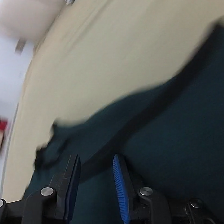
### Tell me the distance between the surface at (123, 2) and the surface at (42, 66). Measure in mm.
528 mm

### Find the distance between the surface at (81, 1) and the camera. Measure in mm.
623 mm

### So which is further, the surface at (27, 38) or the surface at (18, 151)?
the surface at (27, 38)

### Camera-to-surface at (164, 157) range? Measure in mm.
96 mm

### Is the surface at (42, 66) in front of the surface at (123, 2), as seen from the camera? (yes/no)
no

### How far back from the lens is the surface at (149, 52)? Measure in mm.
136 mm

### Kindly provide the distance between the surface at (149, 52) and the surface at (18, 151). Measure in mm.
483 mm

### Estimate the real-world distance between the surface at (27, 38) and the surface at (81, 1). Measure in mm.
1092 mm

